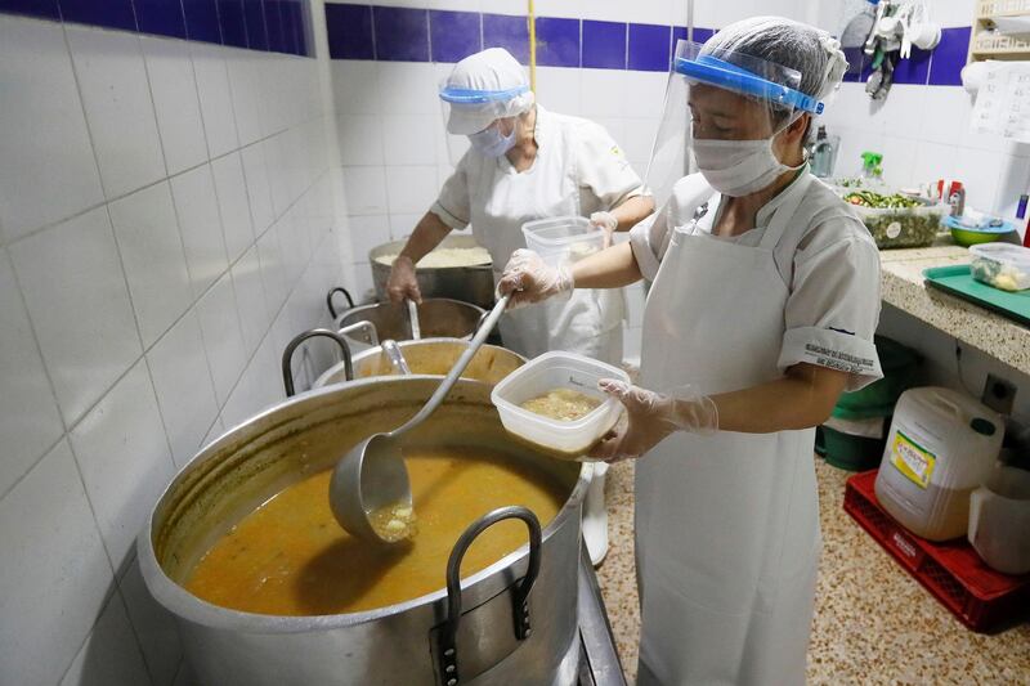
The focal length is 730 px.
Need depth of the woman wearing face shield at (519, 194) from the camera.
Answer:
about 1.781 meters
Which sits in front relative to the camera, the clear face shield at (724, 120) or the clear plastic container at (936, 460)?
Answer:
the clear face shield
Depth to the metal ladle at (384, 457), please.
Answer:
about 1.106 meters
